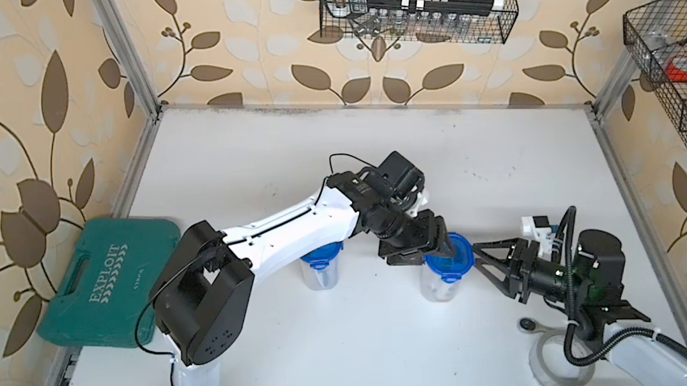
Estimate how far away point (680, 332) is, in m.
0.88
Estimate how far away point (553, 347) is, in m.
0.84
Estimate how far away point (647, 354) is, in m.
0.55
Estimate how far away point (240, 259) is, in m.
0.49
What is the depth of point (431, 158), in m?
1.13
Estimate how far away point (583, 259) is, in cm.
68.3
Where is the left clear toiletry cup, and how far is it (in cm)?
(319, 279), 87.6 cm
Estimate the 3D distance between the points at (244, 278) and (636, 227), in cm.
91.7
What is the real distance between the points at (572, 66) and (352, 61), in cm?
54.0
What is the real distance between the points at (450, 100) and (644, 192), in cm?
50.2
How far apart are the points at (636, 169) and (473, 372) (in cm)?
67.1
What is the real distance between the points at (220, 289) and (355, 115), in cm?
80.3
